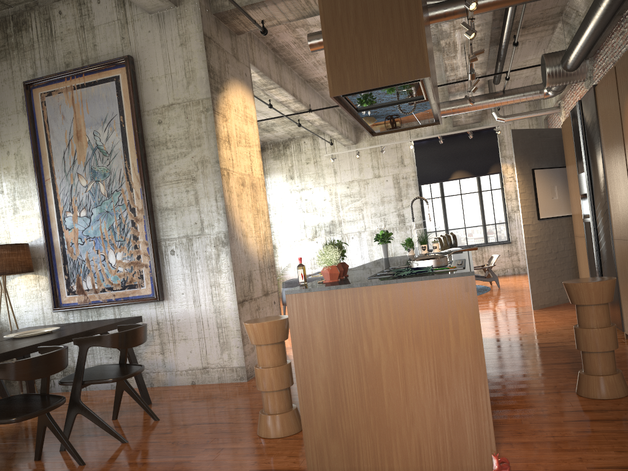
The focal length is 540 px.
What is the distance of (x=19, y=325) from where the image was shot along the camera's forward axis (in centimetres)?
757

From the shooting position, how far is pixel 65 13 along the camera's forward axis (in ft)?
23.5

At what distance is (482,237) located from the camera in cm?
1662

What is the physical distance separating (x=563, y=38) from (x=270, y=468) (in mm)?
10725

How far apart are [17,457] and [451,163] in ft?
47.2

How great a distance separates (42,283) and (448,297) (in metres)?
6.08

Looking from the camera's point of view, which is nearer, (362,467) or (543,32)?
(362,467)

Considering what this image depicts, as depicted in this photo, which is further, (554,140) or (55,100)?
(554,140)

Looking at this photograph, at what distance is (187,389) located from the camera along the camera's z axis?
667 cm

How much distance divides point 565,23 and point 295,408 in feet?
31.2

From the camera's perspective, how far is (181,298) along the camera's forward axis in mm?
6865

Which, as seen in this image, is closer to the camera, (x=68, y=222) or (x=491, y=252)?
(x=68, y=222)

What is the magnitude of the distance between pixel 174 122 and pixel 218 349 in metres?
2.88

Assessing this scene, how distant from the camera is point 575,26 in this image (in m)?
10.2

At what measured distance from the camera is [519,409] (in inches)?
175

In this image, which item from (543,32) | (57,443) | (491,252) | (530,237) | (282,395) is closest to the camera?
(282,395)

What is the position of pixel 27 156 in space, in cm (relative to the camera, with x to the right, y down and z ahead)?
(-391, -132, 741)

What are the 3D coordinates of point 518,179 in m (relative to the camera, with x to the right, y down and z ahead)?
(3.50, -1.26, 9.31)

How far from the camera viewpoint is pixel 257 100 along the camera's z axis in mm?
13281

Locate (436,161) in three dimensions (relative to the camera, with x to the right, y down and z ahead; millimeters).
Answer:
(3775, -2821, 16772)

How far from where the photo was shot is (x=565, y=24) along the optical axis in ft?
34.2

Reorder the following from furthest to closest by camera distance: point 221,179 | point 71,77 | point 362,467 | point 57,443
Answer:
point 71,77 → point 221,179 → point 57,443 → point 362,467

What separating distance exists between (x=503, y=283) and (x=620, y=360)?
8802 mm
